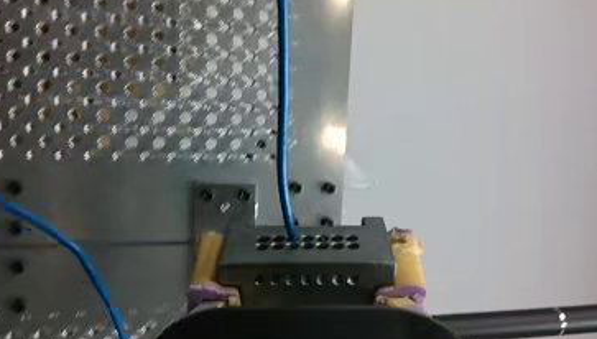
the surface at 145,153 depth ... 388 mm
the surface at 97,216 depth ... 387 mm
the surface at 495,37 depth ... 1075 mm
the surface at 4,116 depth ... 365 mm
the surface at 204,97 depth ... 392 mm
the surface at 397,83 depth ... 1046 mm
